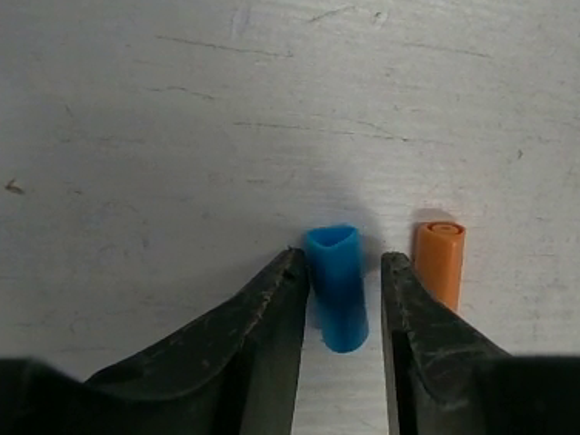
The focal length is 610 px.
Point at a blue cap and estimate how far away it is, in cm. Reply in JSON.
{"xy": [332, 246], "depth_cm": 14.3}
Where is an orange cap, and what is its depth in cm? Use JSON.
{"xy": [438, 238], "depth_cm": 15.0}
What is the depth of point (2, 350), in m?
0.14
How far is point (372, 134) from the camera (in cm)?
14.6
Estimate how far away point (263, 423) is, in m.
0.10
